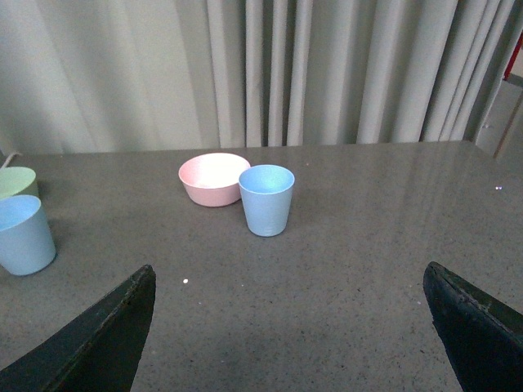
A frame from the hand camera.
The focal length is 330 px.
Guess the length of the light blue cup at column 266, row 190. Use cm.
10.4 cm
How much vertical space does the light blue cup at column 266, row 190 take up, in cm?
8.1 cm
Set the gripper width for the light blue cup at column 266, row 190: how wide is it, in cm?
6.5 cm
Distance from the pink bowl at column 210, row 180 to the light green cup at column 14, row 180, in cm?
33.6 cm
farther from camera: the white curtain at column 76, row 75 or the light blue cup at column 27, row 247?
the white curtain
